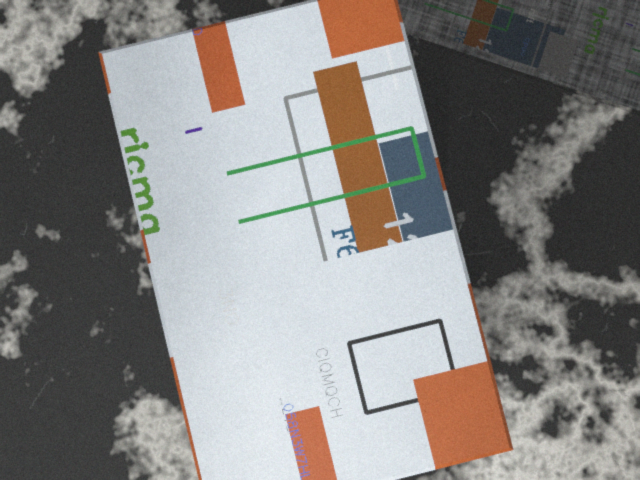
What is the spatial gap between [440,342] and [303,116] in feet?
0.175

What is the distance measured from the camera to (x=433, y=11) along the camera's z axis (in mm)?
1239

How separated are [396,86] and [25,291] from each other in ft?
0.635

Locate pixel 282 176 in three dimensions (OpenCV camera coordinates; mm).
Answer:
(-8, -13, 212)

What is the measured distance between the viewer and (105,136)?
364 mm

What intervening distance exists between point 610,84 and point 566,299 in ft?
3.059

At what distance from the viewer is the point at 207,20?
0.367m

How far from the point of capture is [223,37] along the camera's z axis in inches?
8.45

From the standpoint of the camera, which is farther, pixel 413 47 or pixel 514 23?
pixel 514 23

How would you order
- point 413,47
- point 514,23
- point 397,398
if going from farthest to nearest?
point 514,23 → point 413,47 → point 397,398

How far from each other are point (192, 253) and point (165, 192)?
1.4 centimetres

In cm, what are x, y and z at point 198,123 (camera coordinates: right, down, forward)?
(-2.5, -2.4, 21.3)

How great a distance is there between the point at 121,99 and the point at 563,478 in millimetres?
216

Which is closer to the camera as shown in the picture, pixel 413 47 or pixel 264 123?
pixel 264 123

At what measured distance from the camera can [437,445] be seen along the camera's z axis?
0.208 m

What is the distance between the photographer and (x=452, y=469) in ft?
1.162

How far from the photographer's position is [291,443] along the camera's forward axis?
208mm

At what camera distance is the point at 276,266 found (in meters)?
0.211

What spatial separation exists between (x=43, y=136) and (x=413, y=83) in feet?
0.622

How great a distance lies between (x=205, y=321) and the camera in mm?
210

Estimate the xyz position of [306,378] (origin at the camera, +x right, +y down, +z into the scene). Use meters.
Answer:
(-0.003, 0.028, 0.209)

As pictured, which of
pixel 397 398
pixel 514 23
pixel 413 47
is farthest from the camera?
pixel 514 23
